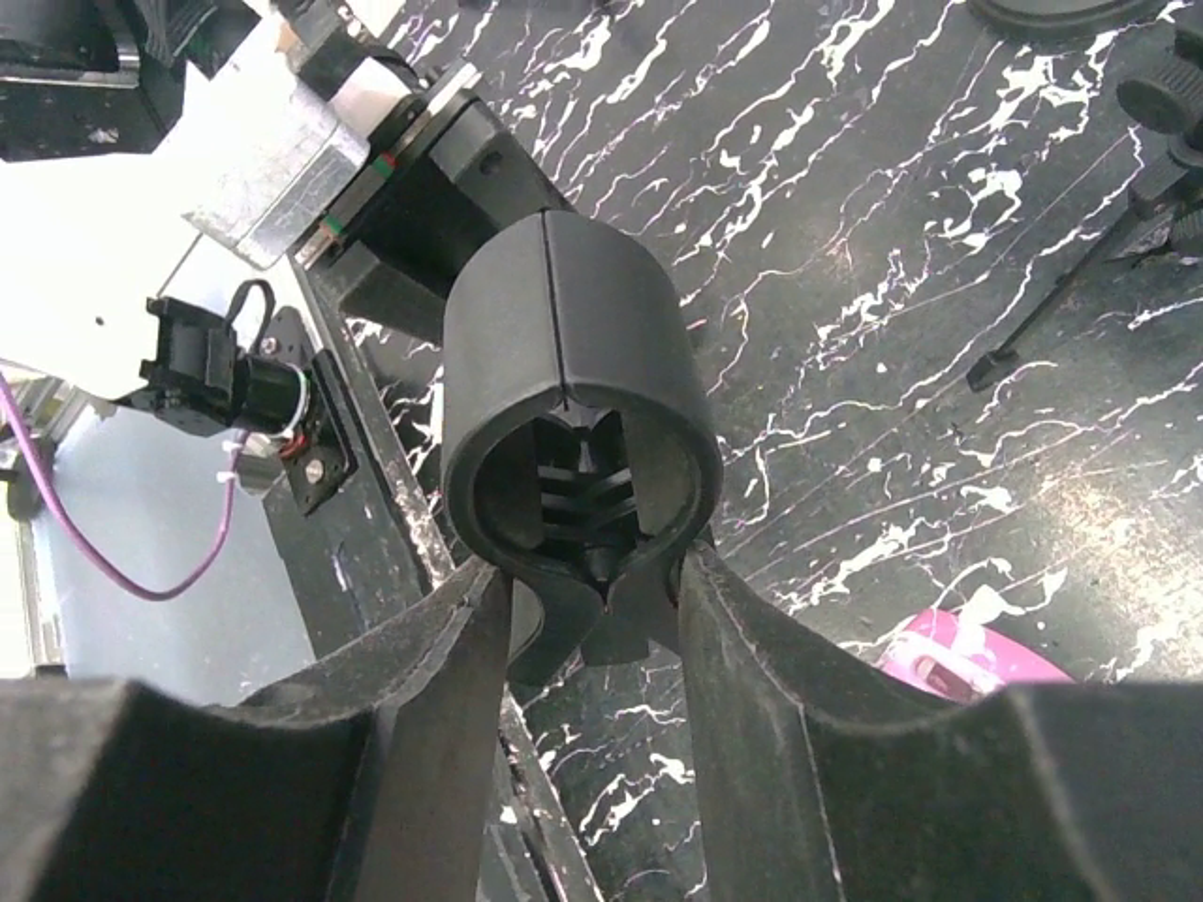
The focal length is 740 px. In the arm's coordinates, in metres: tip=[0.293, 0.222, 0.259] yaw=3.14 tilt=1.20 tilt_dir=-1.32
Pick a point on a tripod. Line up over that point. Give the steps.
Tripod: at (1162, 98)
Where the gripper would land: (595, 556)
Offset right in the image ≈ 0.117 m
Offset up in the image ≈ 0.114 m
Image right, in the arm's axes = (cos(yaw), sin(yaw)) = (cos(3.14), sin(3.14)) = (-1.000, 0.002)
Image up, in the arm's axes = (-sin(yaw), cos(yaw)) = (-0.002, -1.000)
Move = offset right × image right + offset up × image up = 0.117 × (-1.000, 0.002) + 0.114 × (-0.002, -1.000) = (-0.117, -0.114) m
Goal = tip + move = (0.293, 0.222) + (-0.117, -0.114) = (0.176, 0.108) m
Length of the move = √((-0.117)² + (-0.114)²) = 0.163 m
Lined up already (within 0.02 m)? 0.163 ≥ 0.02, so no
